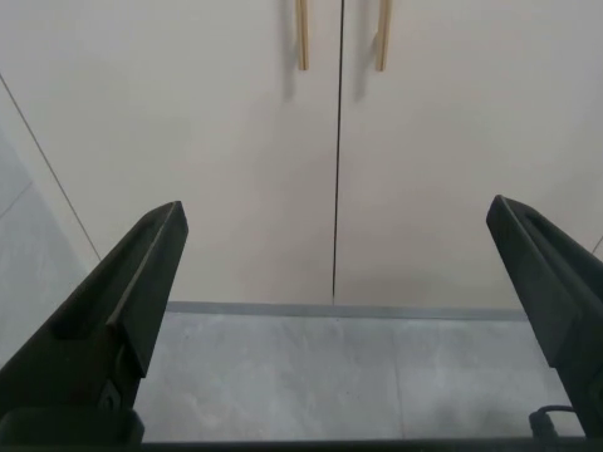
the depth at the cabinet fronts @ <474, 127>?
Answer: Measured from the camera, the cabinet fronts @ <474, 127> is 477 mm away.
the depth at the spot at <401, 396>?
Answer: The distance between the lens and the spot at <401, 396> is 720 mm.
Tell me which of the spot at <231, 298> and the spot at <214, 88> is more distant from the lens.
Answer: Of the spot at <231, 298> and the spot at <214, 88>, the one with the larger depth is the spot at <231, 298>.
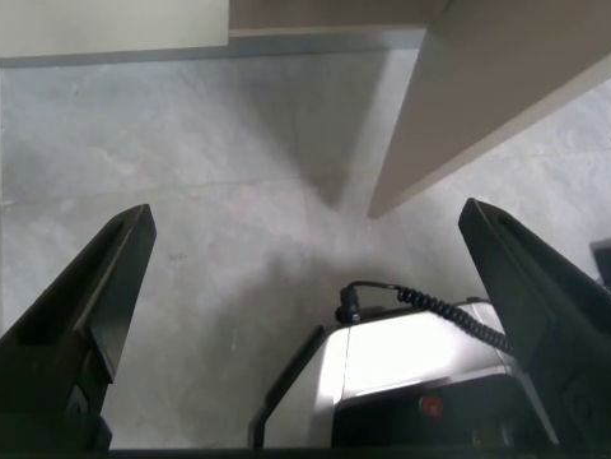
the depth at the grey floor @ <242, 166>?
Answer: Measured from the camera, the grey floor @ <242, 166> is 794 mm away.
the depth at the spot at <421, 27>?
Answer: The distance between the lens and the spot at <421, 27> is 747 mm.
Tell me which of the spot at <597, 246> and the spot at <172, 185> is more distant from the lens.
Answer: Of the spot at <597, 246> and the spot at <172, 185>, the one with the larger depth is the spot at <597, 246>.
